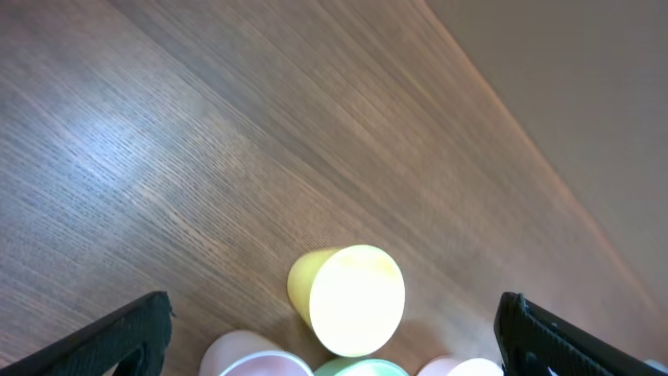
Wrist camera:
Could you estimate how far the surface at (376, 324) is from the camera?
Options: 2182mm | 249mm | 1059mm | 514mm
249mm
What is the direct line distance between the surface at (602, 29) and the surface at (456, 87)?
Options: 146mm | 80mm
146mm
camera to the surface at (456, 87) distance pls
Options: 417mm | 129mm | 749mm | 232mm
417mm
